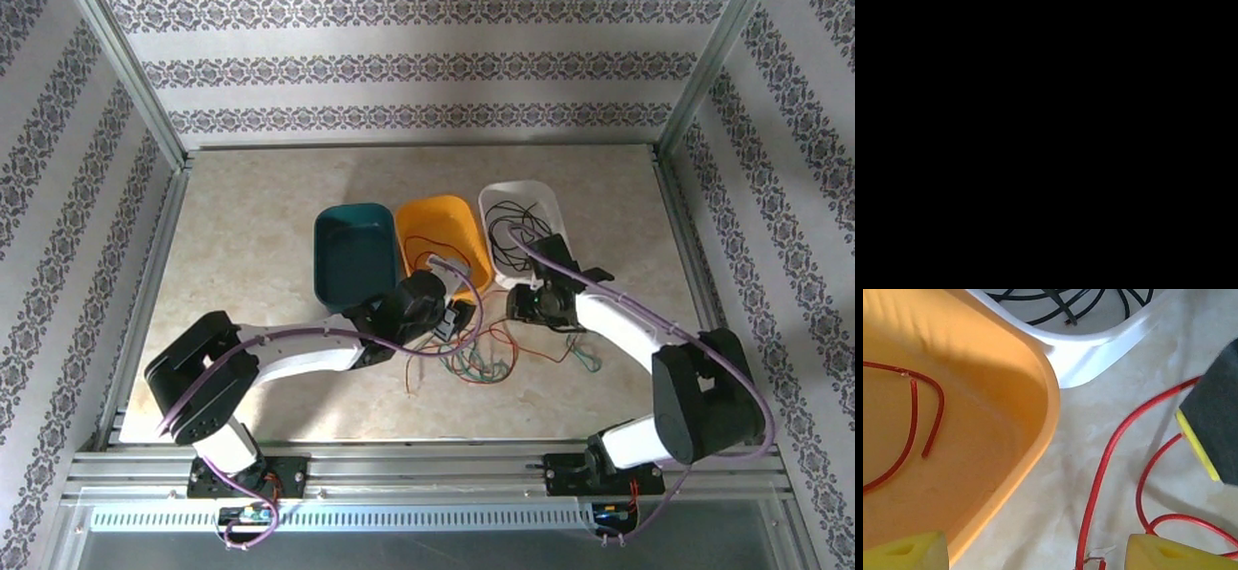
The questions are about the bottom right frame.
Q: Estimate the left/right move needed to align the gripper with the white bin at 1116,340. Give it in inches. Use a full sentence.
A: Taken left-right from the claw, the white bin at 1116,340 is located 1.7 inches right.
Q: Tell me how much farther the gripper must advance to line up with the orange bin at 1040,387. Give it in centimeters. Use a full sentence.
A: Looking down the gripper's axis, the fingertips are behind the orange bin at 1040,387 by 10.1 centimeters.
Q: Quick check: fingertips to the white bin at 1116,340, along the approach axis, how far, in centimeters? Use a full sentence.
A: Moving straight along its axis, the tool tip reaches the level of the white bin at 1116,340 after 13.1 centimeters.
